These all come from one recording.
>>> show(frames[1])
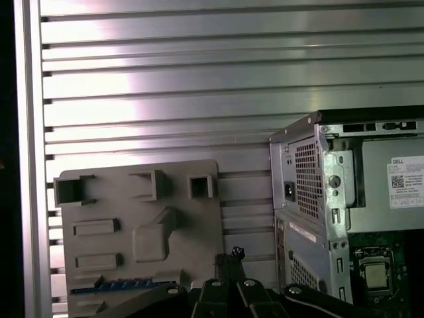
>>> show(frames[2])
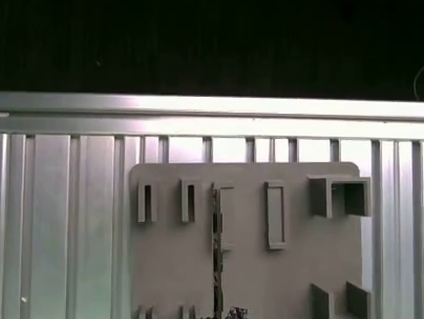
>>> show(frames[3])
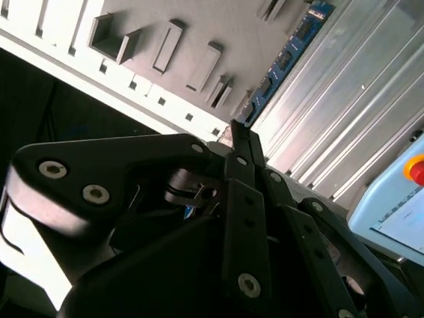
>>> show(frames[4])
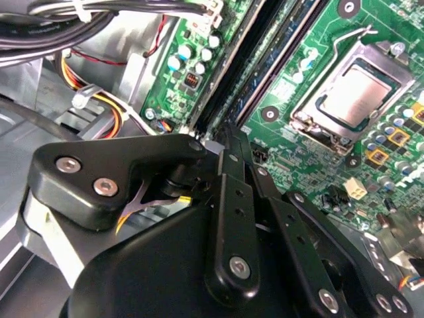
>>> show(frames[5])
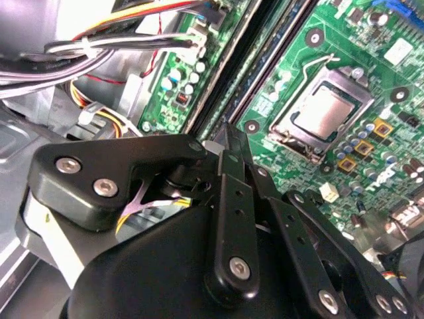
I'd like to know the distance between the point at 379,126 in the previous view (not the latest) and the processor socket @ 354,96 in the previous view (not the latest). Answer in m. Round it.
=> About 0.03 m apart.
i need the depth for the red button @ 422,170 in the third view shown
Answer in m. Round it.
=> 0.33 m, roughly.
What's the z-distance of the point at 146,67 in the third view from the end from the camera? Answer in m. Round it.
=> The camera is 0.35 m from the point at 146,67 in the third view from the end.
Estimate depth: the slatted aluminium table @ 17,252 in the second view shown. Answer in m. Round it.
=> Estimated at 0.36 m.
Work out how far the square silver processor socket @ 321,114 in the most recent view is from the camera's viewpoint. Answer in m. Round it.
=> Roughly 0.19 m from the viewpoint.
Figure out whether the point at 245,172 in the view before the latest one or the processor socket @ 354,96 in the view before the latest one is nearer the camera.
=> That would be the point at 245,172 in the view before the latest one.
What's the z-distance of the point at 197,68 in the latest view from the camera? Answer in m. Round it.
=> 0.18 m.
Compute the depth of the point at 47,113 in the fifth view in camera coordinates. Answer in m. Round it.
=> Around 0.17 m.
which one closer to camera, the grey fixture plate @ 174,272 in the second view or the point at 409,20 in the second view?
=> The grey fixture plate @ 174,272 in the second view is the nearer one.
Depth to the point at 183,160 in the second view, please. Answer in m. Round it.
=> It's roughly 0.37 m from the lens.
